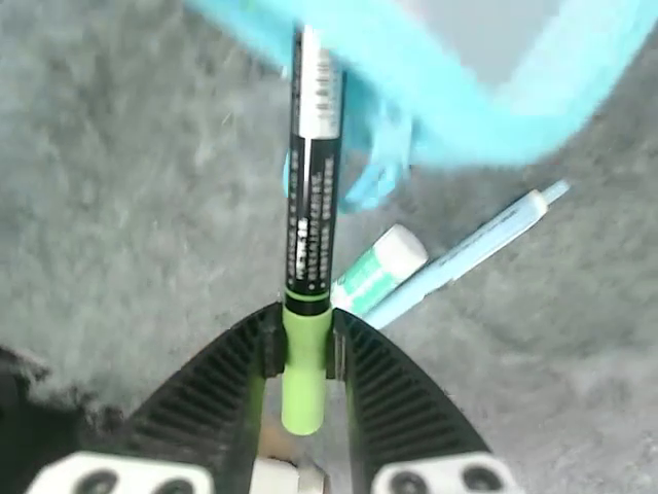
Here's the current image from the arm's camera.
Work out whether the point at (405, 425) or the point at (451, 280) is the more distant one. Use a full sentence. Ranking the point at (405, 425) and the point at (451, 280) by depth, the farther comes out as the point at (451, 280).
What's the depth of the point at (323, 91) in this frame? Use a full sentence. The distance from the camera to the point at (323, 91) is 9.9 cm.
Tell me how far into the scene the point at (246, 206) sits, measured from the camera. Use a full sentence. The estimated depth of the point at (246, 206) from the camera is 20.1 cm.
